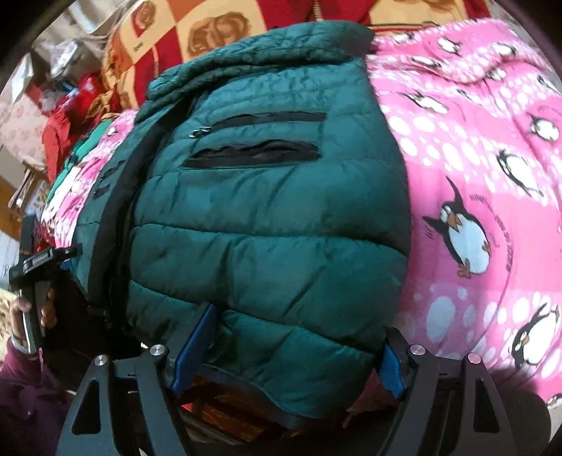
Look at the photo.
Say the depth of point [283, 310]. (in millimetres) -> Around 91 millimetres.
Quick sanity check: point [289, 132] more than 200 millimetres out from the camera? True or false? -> false
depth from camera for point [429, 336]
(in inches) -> Approximately 3.5 inches.
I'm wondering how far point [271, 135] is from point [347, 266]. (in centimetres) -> Somewhere around 10.3 centimetres.
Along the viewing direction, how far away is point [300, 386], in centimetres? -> Looks like 8.0 centimetres.
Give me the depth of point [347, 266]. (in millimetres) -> Around 88 millimetres.
